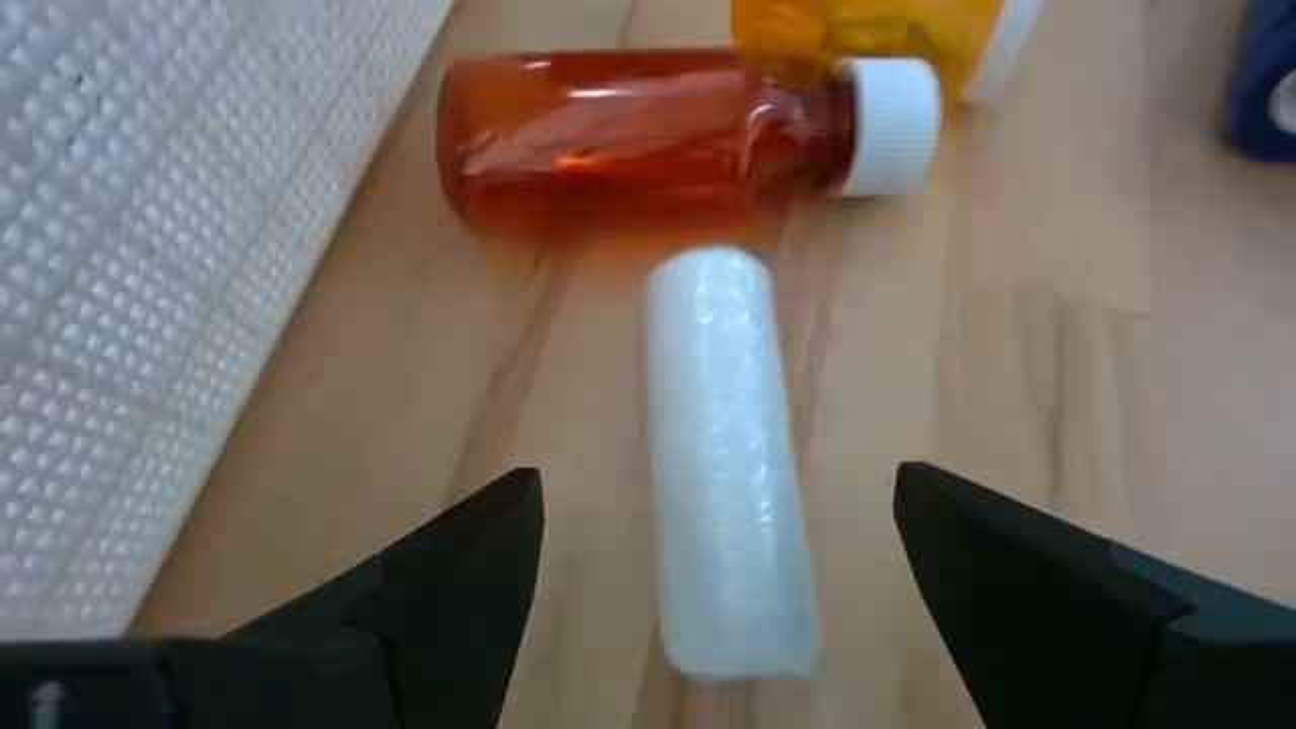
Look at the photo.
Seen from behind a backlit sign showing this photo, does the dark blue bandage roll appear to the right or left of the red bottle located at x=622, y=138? left
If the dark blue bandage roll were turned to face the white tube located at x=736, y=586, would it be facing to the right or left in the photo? left
